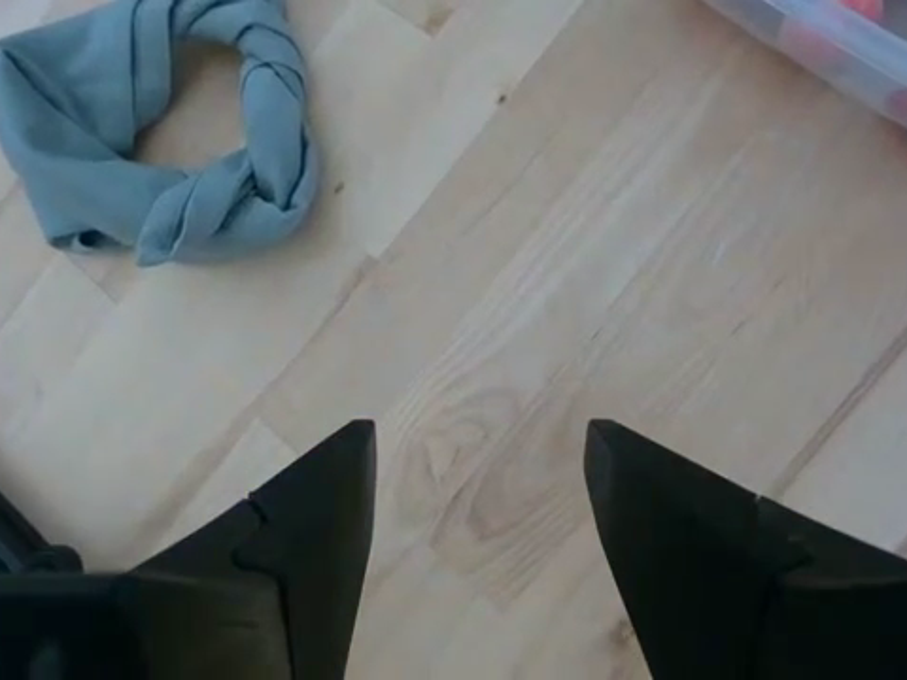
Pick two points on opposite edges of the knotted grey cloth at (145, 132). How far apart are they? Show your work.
Physical span ≈ 12.7 cm
Edge pixels: (6, 152), (305, 110)
Apparent span = √((305 − 6)² + (152 − 110)²) = 302 px
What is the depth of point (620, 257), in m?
0.259
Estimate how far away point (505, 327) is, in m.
0.266
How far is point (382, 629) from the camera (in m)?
0.265
